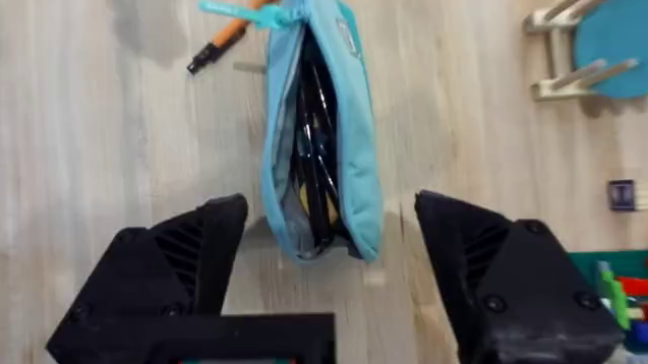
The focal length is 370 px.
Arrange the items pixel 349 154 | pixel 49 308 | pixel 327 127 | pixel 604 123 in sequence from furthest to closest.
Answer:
pixel 604 123, pixel 49 308, pixel 327 127, pixel 349 154

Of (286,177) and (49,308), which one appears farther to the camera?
(49,308)

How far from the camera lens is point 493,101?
36.0 cm

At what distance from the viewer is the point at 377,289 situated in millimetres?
344

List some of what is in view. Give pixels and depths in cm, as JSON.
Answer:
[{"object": "bag", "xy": [320, 131], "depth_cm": 30.7}]

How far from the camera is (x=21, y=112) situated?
1.098 ft

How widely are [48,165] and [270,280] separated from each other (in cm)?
22.2

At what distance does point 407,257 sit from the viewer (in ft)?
1.139

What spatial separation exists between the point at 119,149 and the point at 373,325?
281 millimetres

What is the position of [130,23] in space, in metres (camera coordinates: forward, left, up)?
(0.345, 0.179, 0.147)

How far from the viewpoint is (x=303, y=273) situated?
34.1cm

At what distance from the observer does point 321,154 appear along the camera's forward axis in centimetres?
30.8

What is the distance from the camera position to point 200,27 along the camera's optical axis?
349mm

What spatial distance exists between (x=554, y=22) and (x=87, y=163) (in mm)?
452

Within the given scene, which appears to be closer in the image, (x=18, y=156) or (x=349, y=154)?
(x=349, y=154)

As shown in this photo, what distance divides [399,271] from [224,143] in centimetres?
20.1

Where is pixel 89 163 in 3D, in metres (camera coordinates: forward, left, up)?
(0.336, 0.211, 0.017)

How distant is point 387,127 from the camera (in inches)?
13.90
